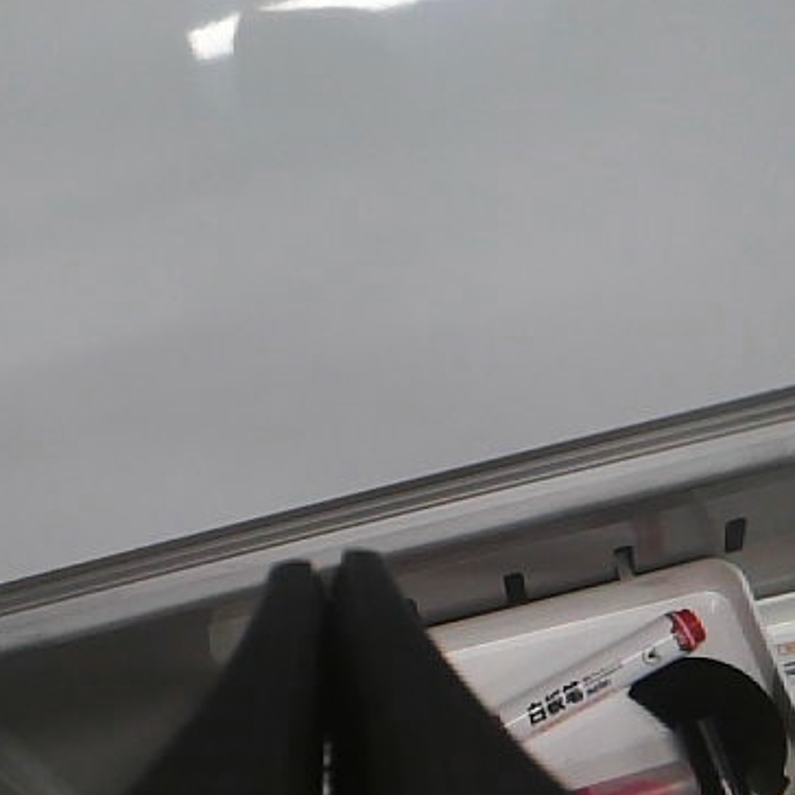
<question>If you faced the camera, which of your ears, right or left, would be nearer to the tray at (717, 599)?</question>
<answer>left</answer>
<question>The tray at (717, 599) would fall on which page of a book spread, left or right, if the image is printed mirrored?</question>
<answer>left</answer>
